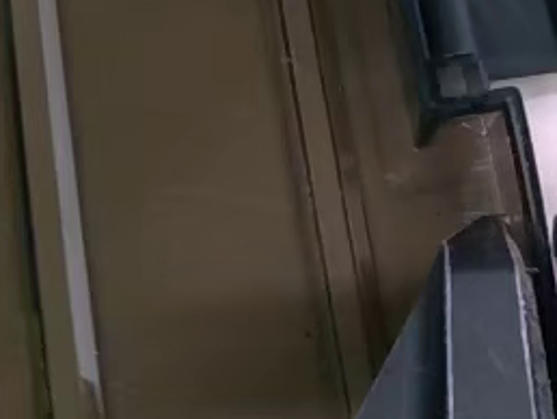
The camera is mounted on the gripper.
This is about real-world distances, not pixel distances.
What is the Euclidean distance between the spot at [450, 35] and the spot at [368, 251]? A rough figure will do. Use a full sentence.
The distance separating the spot at [450, 35] and the spot at [368, 251] is roughly 1 inch.
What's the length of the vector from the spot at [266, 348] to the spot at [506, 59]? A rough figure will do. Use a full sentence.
The actual distance between the spot at [266, 348] and the spot at [506, 59] is close to 2 inches.
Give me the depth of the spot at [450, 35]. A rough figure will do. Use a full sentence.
The z-distance from the camera to the spot at [450, 35] is 4 inches.
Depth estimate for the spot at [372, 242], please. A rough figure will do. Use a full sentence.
The camera sees the spot at [372, 242] at a depth of 4 inches.
